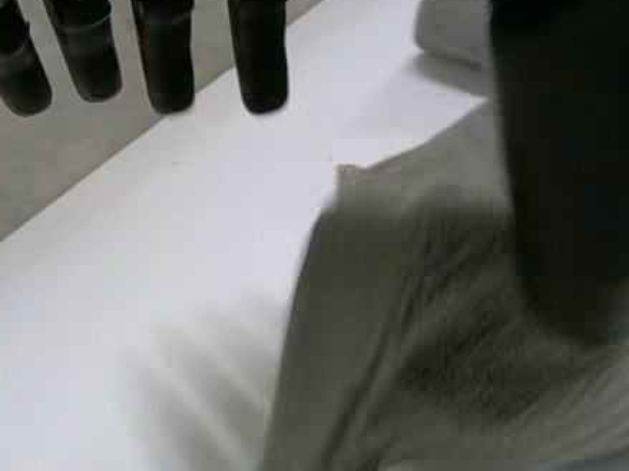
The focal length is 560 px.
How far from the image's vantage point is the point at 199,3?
721mm

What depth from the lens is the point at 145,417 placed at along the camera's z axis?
0.33 meters

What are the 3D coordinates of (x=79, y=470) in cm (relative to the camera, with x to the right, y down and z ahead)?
(-13.9, 14.0, 31.6)

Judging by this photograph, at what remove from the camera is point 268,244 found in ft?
1.41

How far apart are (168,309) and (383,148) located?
0.747ft

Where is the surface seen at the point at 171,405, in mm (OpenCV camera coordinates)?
(-88, 105, 336)

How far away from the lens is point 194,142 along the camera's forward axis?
607mm

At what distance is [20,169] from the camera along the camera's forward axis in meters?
0.64

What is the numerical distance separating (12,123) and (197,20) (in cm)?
26.5

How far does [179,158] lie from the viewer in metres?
0.59

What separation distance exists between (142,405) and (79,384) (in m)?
0.06

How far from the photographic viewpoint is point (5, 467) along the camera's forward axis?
0.33 metres

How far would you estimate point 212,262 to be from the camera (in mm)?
430

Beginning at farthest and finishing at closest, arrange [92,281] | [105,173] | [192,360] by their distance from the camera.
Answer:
[105,173] > [92,281] > [192,360]

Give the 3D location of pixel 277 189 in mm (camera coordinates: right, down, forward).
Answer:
(-33, -39, 488)

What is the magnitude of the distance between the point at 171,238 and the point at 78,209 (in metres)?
0.18

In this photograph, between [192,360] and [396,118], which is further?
[396,118]

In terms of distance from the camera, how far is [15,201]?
647mm

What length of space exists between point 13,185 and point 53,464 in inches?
16.77

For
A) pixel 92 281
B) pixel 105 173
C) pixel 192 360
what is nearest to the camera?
pixel 192 360

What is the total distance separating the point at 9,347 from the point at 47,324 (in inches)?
1.39

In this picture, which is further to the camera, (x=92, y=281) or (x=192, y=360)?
(x=92, y=281)
